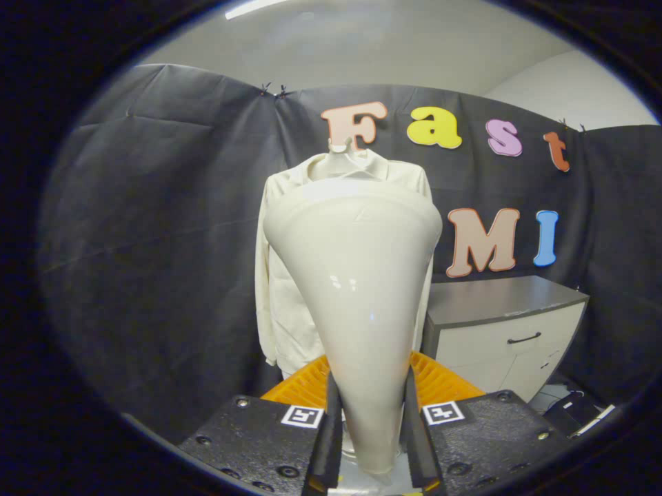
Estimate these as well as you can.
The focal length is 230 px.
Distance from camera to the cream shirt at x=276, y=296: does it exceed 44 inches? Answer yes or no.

no

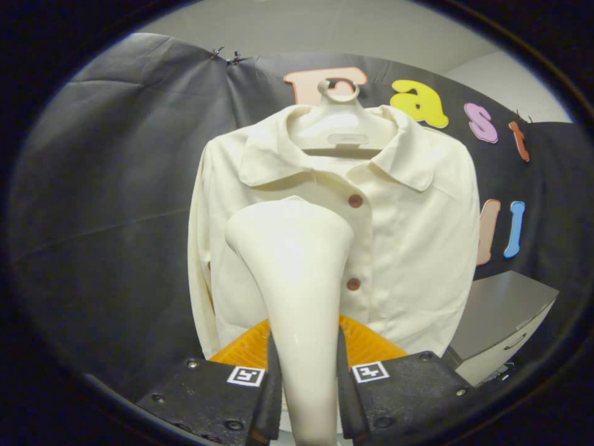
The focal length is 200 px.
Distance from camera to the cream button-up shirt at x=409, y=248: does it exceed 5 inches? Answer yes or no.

yes

